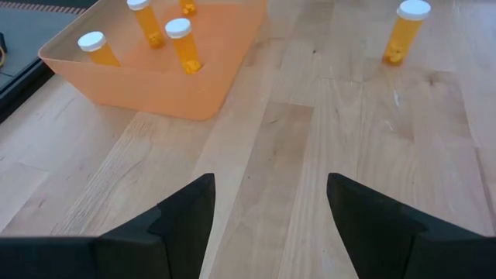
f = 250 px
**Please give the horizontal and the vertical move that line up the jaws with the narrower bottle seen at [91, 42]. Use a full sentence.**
Before approaching the narrower bottle seen at [91, 42], the arm must first move 173 millimeters left and 64 millimeters up.

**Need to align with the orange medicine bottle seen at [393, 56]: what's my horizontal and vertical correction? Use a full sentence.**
The alignment correction needed for the orange medicine bottle seen at [393, 56] in the gripper's frame is 147 millimeters right and 50 millimeters up.

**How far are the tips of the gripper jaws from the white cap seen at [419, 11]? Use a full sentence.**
Measured at the fingertips, my distance to the white cap seen at [419, 11] is 241 millimeters.

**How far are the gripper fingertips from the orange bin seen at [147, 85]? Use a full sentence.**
From the end effector fingertips to the orange bin it is 172 millimeters.

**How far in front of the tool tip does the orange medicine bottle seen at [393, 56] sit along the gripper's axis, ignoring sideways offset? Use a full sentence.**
Along the gripper's pointing direction, the orange medicine bottle seen at [393, 56] lies ahead of the fingertips by 195 millimeters.

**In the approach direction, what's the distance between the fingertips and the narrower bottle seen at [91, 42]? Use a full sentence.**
Depth-wise, along the approach, the narrower bottle seen at [91, 42] lies in front of the fingers by 177 millimeters.

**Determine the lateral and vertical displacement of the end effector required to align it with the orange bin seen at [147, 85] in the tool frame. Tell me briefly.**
The gripper should go 104 millimeters left and 26 millimeters up.

